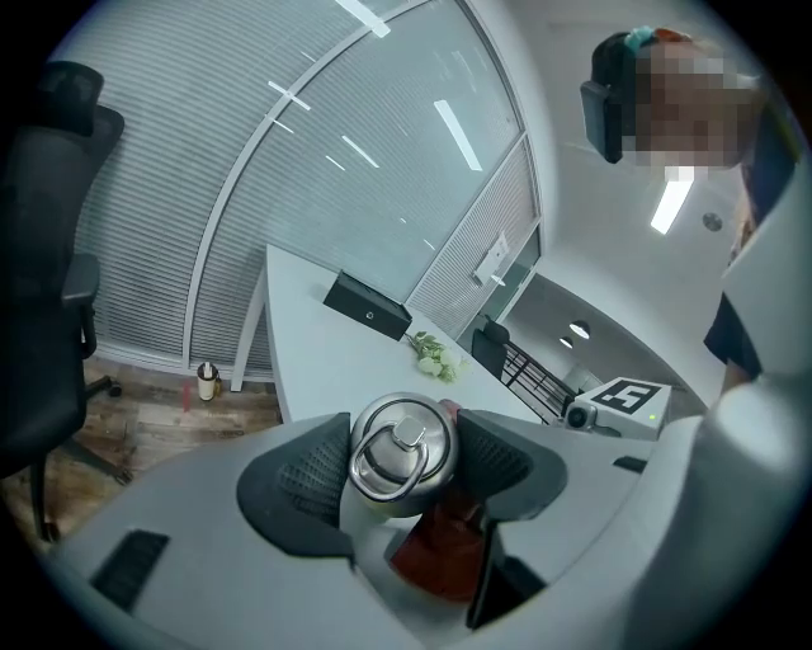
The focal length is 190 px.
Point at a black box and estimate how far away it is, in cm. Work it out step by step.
Location: (350, 296)
Edge pixels: (331, 286), (406, 329)
Size in the image = √((406 − 331)² + (329 − 286)²) = 86 px
Real size ≈ 23.9 cm
Distance = focal length × real size / size in the image = 190 × 23.9 / 86 = 52.8 cm
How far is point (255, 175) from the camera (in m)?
0.47
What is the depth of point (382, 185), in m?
0.76
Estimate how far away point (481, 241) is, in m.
1.41
